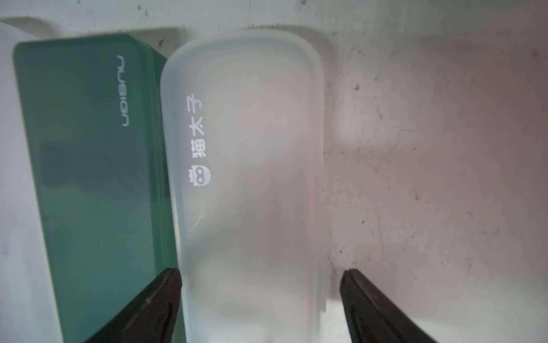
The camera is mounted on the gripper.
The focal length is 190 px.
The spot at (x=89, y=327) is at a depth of 10.9 centimeters.
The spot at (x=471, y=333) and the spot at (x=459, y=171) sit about 8.4 centimeters from each other.
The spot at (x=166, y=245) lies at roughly 10.3 centimeters from the camera.
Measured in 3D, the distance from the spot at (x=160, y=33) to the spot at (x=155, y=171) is 7.0 centimeters.
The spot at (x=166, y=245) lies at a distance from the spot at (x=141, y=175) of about 3.7 centimeters.
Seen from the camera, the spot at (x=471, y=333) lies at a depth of 10.4 centimeters.
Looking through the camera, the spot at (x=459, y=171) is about 9.3 centimeters away.
